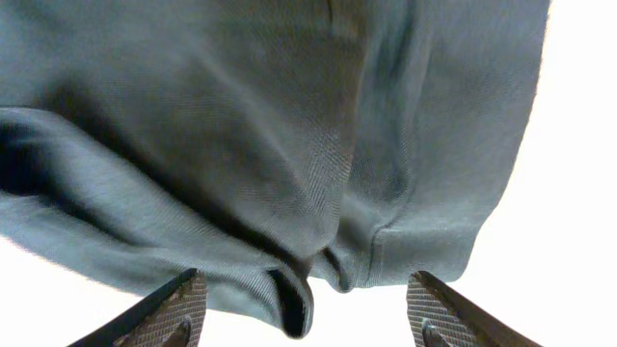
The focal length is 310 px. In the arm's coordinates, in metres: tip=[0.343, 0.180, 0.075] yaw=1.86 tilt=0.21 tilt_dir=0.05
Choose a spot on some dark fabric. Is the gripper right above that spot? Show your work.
Dark fabric: pixel (362, 158)
Where the gripper would land: (314, 150)
Offset right in the image ≈ 0.023 m
Offset up in the image ≈ 0.006 m, after correcting for the viewing angle (in raw pixels, the point is below the landing spot)
Image right, in the arm's axes = (cos(yaw), sin(yaw)) = (cos(1.86), sin(1.86)) = (-0.285, 0.958)
Image up, in the arm's axes = (-sin(yaw), cos(yaw)) = (-0.958, -0.285)
Move = offset right · image right + offset up · image up = 0.023 · (-0.285, 0.958) + 0.006 · (-0.958, -0.285) = (-0.012, 0.020) m
Goal = tip + move = (0.343, 0.180) + (-0.012, 0.020) = (0.331, 0.200) m
Distance to move = √((-0.012)² + 0.020²) = 0.023 m
Lined up (within 0.02 m)? 0.023 ≥ 0.02, so no
